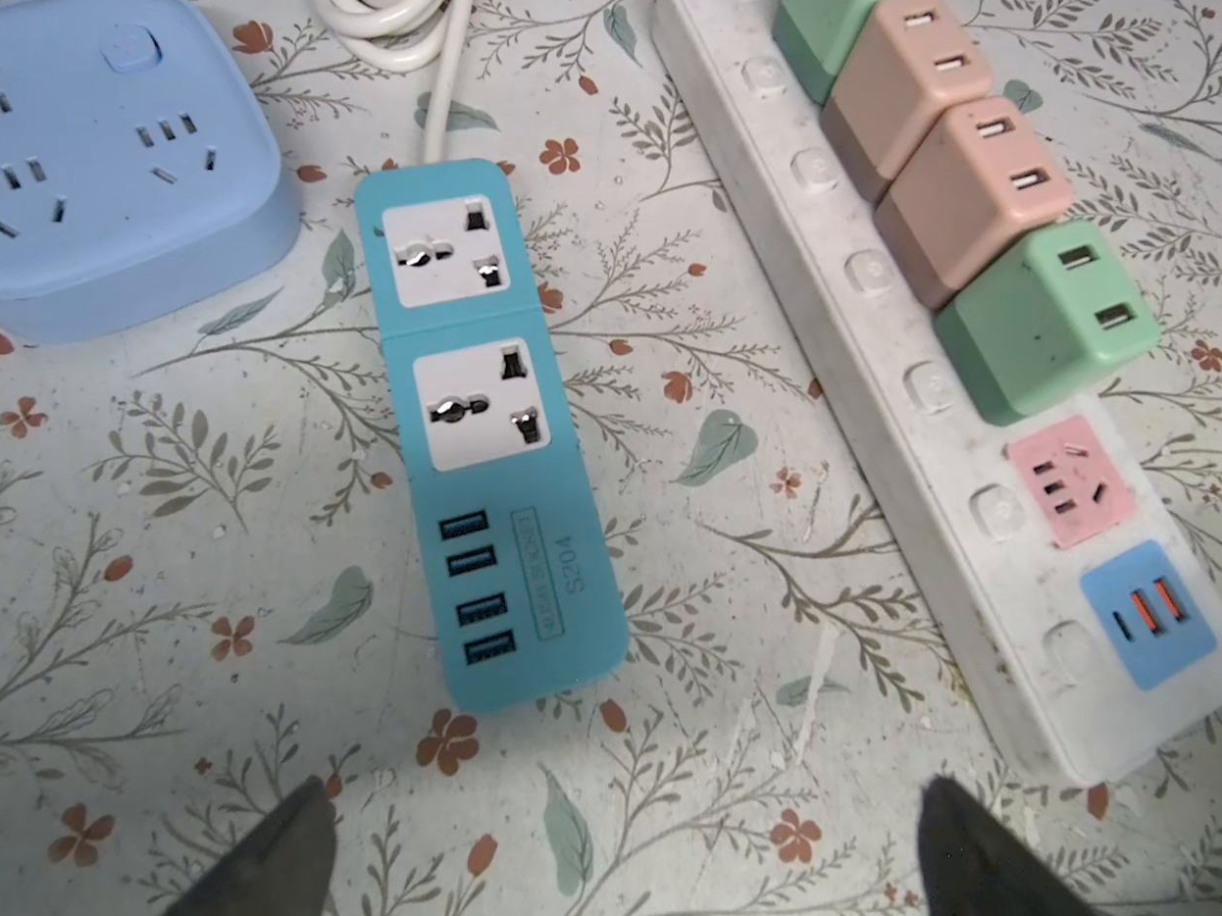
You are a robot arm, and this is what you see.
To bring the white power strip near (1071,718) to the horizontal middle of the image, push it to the left.
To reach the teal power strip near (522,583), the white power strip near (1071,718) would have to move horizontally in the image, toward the left.
